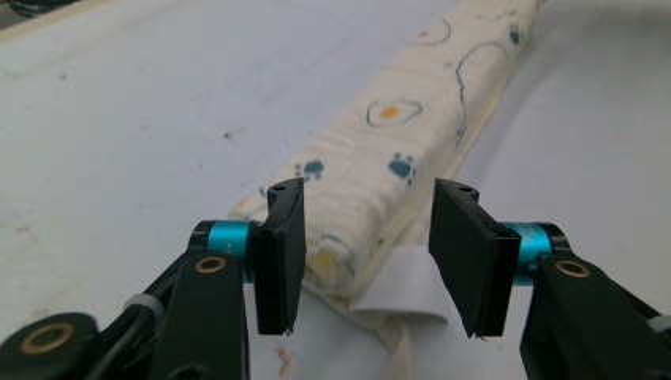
How far from the camera would you say the white label seen at 401,288 is? Round it. Don't use digits. fourteen centimetres
How far from the camera would you say the point at 163,159 is? Round it. Don't use digits. twenty-one centimetres
How far from the camera would you say the point at 537,179 is? Round it. Don't use digits. twenty centimetres
